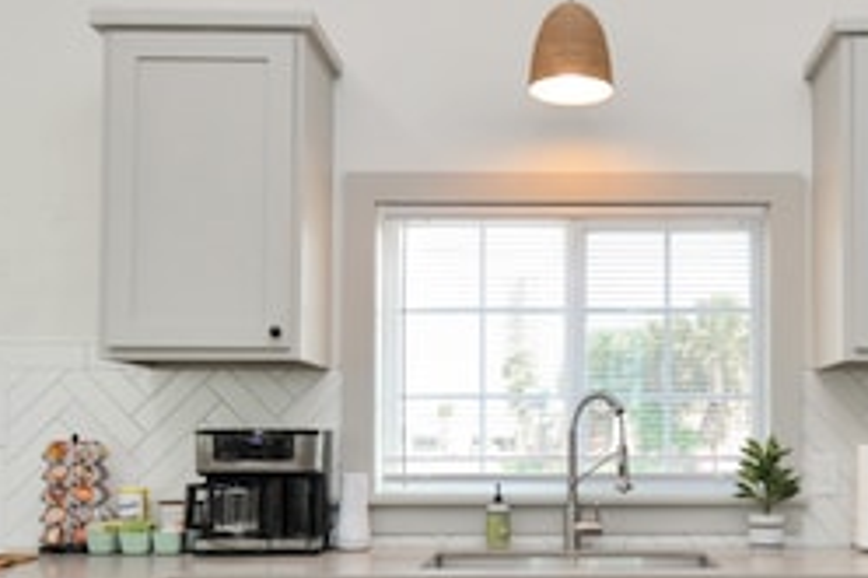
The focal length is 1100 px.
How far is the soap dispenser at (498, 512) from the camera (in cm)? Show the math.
Opposite edges: (498, 482), (498, 551)
Real size ≈ 19.5 cm
Apparent size = 551 - 482 = 69 px
Depth = focal length * real size / apparent size = 1100 * 19.5 / 69 = 310.9 cm
